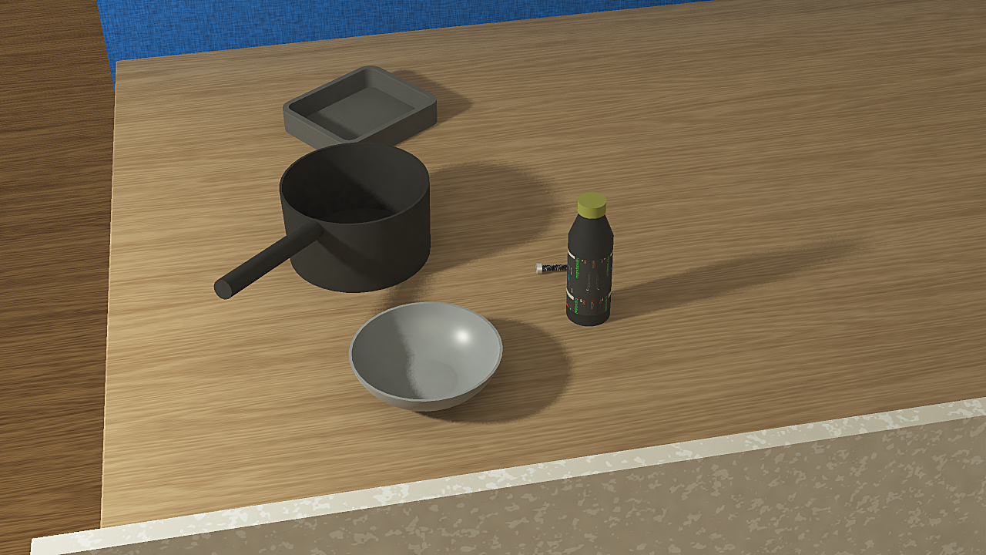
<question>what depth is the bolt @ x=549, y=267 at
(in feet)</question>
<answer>5.3 ft</answer>
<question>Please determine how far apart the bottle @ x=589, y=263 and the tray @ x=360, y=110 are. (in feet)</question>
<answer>1.8 ft</answer>
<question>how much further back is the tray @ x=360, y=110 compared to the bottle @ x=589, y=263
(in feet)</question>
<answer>1.4 ft</answer>
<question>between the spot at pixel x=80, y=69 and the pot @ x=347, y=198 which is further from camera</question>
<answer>the spot at pixel x=80, y=69</answer>
